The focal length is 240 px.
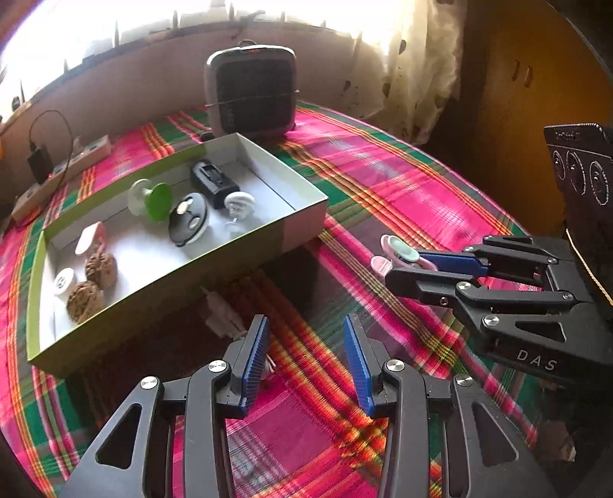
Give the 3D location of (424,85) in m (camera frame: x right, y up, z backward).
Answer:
(0.390, 0.577, -0.542)

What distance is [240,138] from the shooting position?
0.217 m

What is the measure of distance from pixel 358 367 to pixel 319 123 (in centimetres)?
38.2

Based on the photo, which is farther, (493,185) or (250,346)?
(493,185)

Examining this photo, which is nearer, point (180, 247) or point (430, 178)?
point (180, 247)

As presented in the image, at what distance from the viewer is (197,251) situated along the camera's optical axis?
161mm

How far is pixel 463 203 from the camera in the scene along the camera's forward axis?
0.244 m

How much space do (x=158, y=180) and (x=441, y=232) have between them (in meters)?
0.285

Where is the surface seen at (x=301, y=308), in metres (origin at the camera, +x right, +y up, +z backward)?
(-0.003, -0.030, -0.144)

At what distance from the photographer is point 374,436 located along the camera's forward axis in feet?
0.320

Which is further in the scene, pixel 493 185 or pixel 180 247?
pixel 493 185

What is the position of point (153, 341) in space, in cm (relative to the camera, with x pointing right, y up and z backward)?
(-9.5, -5.0, -11.8)

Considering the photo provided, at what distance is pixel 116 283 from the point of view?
13.5 centimetres

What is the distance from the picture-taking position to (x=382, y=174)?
25.7 centimetres

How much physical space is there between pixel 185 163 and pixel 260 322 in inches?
7.46

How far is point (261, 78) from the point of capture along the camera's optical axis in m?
0.218

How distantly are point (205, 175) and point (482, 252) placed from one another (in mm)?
224

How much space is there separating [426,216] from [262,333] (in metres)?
0.198

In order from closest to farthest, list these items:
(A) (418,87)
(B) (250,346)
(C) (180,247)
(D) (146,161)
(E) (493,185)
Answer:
1. (B) (250,346)
2. (C) (180,247)
3. (D) (146,161)
4. (A) (418,87)
5. (E) (493,185)

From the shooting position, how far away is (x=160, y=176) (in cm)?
19.2

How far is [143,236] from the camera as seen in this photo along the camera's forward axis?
16.6 cm

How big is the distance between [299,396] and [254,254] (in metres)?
0.088

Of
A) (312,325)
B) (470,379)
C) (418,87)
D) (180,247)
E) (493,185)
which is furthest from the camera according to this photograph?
(493,185)
